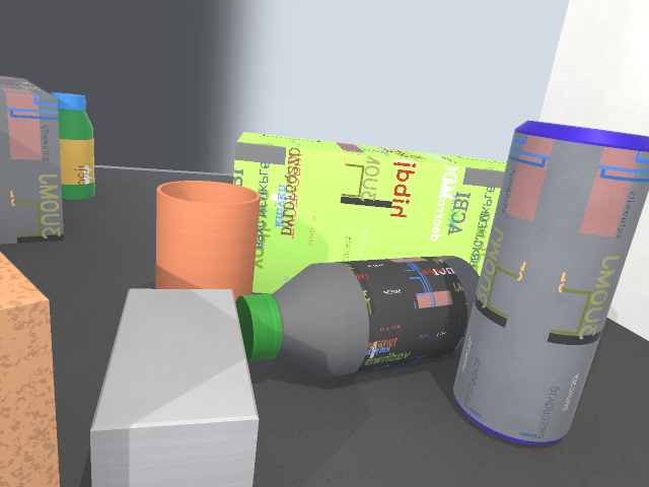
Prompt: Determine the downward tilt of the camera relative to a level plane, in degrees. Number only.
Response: 18

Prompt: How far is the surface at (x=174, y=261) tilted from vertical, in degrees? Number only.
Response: 0

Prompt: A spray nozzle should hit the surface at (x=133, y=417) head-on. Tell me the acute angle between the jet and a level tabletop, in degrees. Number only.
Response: 90

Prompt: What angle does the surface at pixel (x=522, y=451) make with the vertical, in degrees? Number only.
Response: 90

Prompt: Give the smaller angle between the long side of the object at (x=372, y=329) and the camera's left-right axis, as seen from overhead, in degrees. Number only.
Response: 26

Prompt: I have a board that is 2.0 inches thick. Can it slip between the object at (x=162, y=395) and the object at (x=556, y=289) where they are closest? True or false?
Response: True.

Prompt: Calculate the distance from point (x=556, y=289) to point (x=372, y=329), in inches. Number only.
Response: 3.1

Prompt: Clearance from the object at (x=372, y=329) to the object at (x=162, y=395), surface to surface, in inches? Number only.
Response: 0.2

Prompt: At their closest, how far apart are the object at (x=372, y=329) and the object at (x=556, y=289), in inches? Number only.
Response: 0.2

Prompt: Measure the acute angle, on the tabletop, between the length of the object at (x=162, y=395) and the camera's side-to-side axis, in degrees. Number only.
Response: 75

